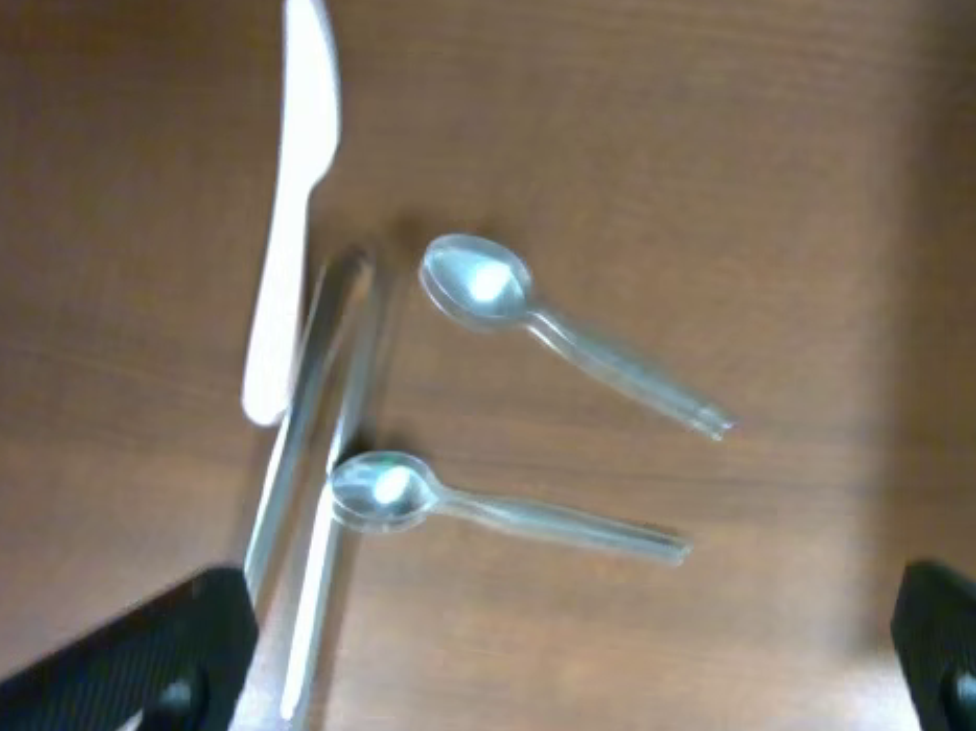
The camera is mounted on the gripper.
**Question:** Told to pick the object farther left in the photo, which should the robot choose: the white knife at x=310, y=130 or the small spoon at x=473, y=272?
**Answer:** The white knife

**Question:** During a left-to-right gripper sweep in the camera's view, is the small spoon at x=473, y=272 reached before or after the gripper's present spot?
**Answer:** Before

**Question:** Which side should I shove the white knife at x=310, y=130 from, right or left, so it slides out of the frame across the more distant side edge?
**Answer:** Left

